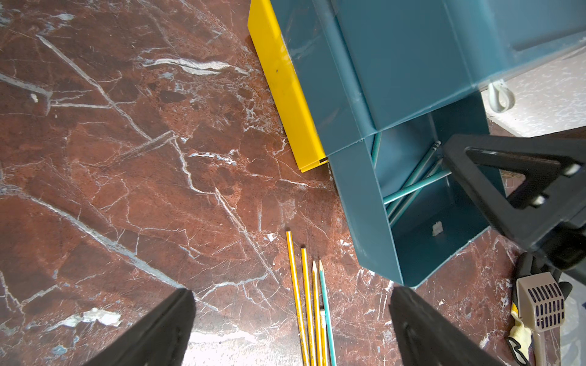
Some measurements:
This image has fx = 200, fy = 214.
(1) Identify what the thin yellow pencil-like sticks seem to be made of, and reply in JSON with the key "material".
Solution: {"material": "wood"}
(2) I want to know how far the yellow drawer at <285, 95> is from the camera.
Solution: about 9.3 inches
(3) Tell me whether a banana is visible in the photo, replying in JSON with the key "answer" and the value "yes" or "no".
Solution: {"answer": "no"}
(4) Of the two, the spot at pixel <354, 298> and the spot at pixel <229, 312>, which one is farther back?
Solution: the spot at pixel <354, 298>
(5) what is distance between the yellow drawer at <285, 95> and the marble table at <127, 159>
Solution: about 7.5 inches
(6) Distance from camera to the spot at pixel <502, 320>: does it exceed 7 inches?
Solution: yes
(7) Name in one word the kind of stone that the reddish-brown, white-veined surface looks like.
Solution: Marble
